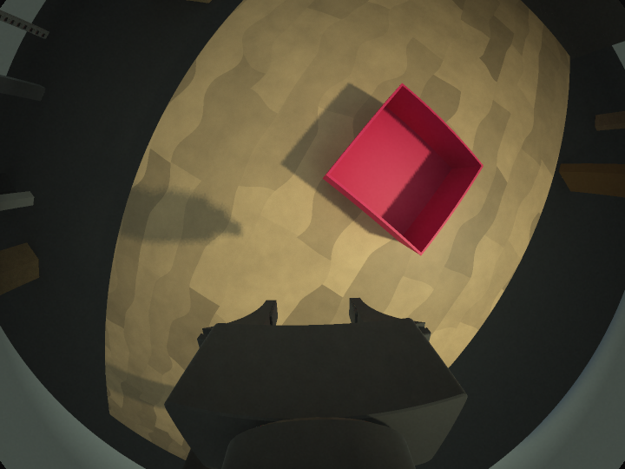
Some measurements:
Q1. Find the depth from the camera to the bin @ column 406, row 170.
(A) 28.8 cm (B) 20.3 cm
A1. (A)

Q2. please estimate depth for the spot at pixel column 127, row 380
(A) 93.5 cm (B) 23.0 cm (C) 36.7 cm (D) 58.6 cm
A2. (C)

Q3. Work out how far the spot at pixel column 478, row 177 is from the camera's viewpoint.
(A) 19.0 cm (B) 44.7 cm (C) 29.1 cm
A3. (C)

